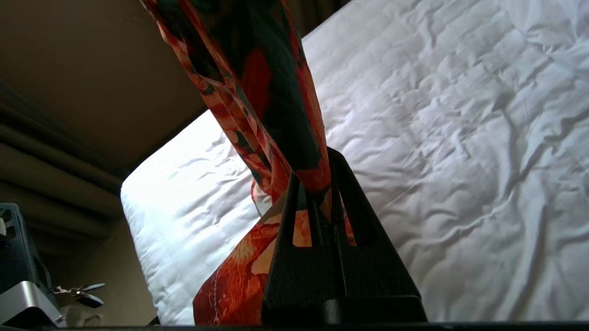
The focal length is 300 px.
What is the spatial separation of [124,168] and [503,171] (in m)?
1.685

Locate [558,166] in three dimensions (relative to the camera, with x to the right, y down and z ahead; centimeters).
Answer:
(49.3, -0.2, 54.5)

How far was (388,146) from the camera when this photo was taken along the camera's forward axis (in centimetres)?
66.8

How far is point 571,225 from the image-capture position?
498mm

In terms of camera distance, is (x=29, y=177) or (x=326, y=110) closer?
(x=326, y=110)

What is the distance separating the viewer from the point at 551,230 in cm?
50.3

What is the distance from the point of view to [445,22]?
78.8 cm

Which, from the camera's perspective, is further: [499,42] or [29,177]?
[29,177]

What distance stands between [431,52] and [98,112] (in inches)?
56.35

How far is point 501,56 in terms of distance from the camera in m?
0.694

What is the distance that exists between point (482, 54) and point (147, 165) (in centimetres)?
94.9

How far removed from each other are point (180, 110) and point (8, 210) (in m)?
1.188

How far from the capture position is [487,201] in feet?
1.821

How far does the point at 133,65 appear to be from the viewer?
1410mm

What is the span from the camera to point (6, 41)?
3.498ft

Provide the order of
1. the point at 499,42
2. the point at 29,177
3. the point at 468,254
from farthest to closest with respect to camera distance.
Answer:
the point at 29,177 → the point at 499,42 → the point at 468,254

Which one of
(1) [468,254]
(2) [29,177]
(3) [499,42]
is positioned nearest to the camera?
(1) [468,254]

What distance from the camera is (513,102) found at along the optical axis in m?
0.631

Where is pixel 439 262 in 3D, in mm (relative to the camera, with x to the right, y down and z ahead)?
(261, 173, 531)

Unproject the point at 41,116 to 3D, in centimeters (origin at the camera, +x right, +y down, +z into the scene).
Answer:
(-103.7, -20.5, 118.9)

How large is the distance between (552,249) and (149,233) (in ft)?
2.779

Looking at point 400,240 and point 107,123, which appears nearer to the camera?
point 400,240

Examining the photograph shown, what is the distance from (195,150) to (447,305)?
0.700 m
